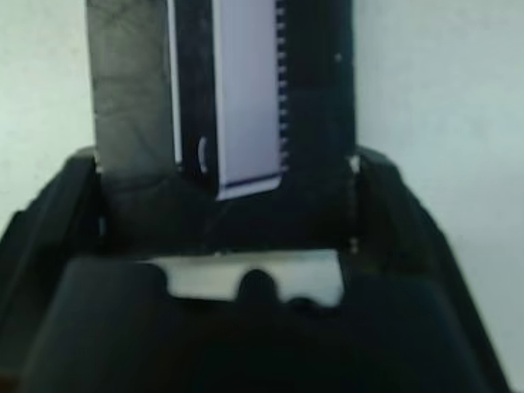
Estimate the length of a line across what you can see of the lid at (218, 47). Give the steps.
Physical span ≈ 6.1 cm
Edge pixels: (92, 52), (352, 43)
Apparent span = √((352 − 92)² + (52 − 43)²) = 260 px
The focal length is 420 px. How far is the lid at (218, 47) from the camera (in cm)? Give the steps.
Distance = focal length × physical span ÷ apparent span = 420 × 6.1 ÷ 260 = 9.9 cm
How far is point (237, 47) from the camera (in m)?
0.098
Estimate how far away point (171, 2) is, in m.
0.097
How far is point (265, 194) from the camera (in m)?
0.099
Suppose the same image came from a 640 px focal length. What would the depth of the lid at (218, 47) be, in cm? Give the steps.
Distance = focal length × physical span ÷ apparent span = 640 × 6.1 ÷ 260 = 15.0 cm
